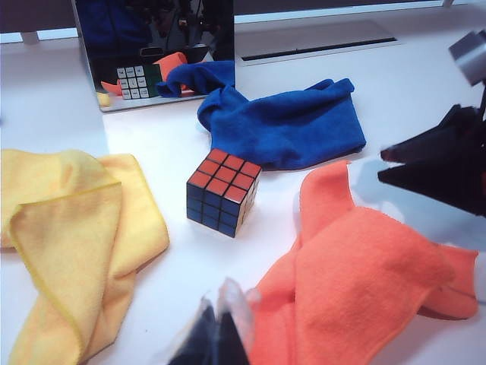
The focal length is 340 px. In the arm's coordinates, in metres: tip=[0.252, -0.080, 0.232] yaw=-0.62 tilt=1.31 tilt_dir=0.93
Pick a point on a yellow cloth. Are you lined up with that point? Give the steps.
Yellow cloth: pixel (83, 222)
Spot straight below the gripper: below the image
Offset right in the image ≈ -0.132 m
Offset up in the image ≈ 0.160 m
Image right, in the arm's axes = (cos(yaw), sin(yaw)) = (cos(-0.62), sin(-0.62)) = (0.814, -0.581)
Image up, in the arm's axes = (-sin(yaw), cos(yaw)) = (0.581, 0.814)
Move = offset right × image right + offset up × image up = -0.132 × (0.814, -0.581) + 0.160 × (0.581, 0.814) = (-0.014, 0.207) m
Goal = tip + move = (0.252, -0.080) + (-0.014, 0.207) = (0.238, 0.127) m
Length of the move = √((-0.014)² + 0.207²) = 0.207 m
Lined up (within 0.02 m)? 0.207 ≥ 0.02, so no
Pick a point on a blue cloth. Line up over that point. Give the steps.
Blue cloth: pixel (292, 129)
Spot straight below the gripper: below the image
Offset right in the image ≈ 0.078 m
Offset up in the image ≈ 0.347 m
Image right, in the arm's axes = (cos(yaw), sin(yaw)) = (cos(-0.62), sin(-0.62)) = (0.814, -0.581)
Image up, in the arm's axes = (-sin(yaw), cos(yaw)) = (0.581, 0.814)
Move = offset right × image right + offset up × image up = 0.078 × (0.814, -0.581) + 0.347 × (0.581, 0.814) = (0.265, 0.237) m
Goal = tip + move = (0.252, -0.080) + (0.265, 0.237) = (0.517, 0.157) m
Length of the move = √(0.265² + 0.237²) = 0.356 m
Lined up to begin with (within 0.02 m)? 0.356 ≥ 0.02, so no
